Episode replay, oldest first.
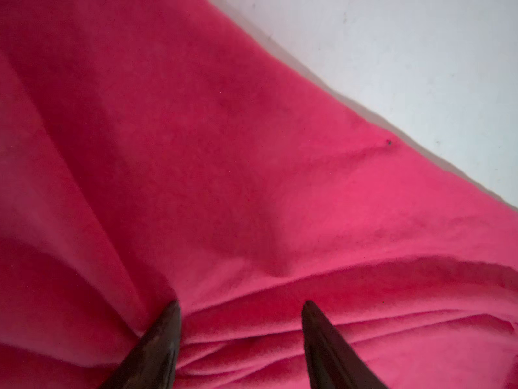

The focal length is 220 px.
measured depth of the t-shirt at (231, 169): 3.5 inches
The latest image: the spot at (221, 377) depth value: 4.3 inches
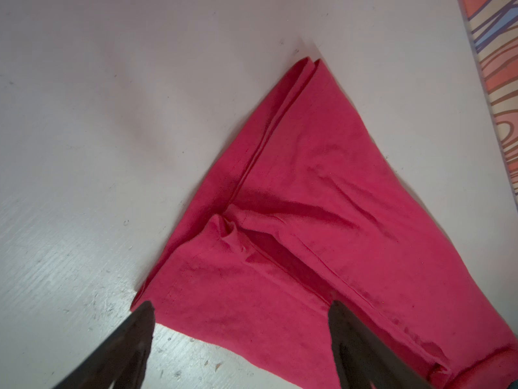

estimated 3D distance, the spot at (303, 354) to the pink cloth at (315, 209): 5.8 inches
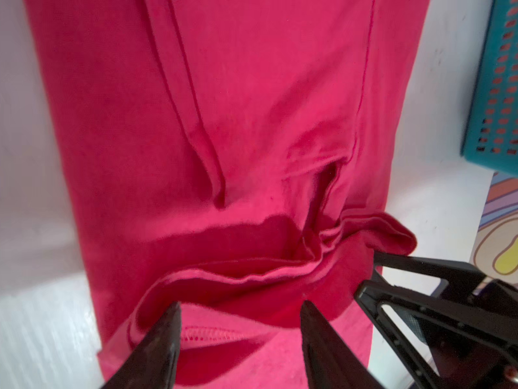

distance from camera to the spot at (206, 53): 3.6 inches
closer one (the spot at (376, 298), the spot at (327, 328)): the spot at (327, 328)
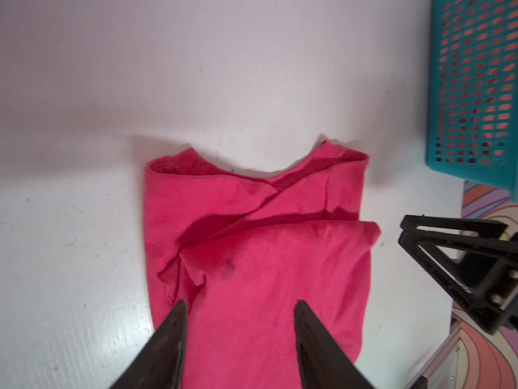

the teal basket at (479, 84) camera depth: 12.2 inches
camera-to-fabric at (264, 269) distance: 7.4 inches
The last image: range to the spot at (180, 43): 5.9 inches
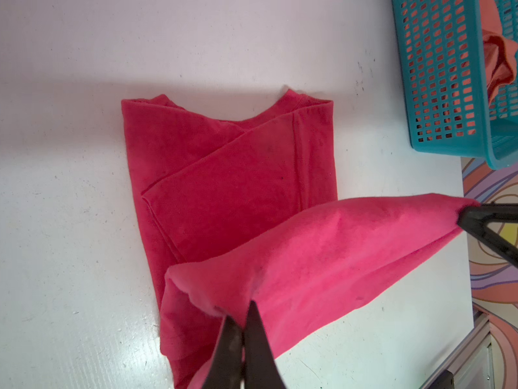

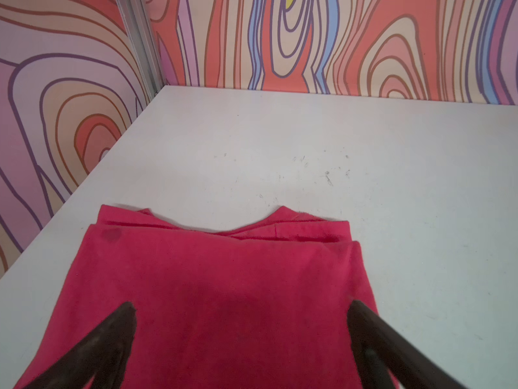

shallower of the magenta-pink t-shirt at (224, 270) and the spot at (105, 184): the magenta-pink t-shirt at (224, 270)
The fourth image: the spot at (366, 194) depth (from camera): 12.0 inches
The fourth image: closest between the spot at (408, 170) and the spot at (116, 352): the spot at (116, 352)
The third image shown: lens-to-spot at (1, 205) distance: 2.9 inches
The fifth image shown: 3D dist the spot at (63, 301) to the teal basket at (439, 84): 20.2 inches
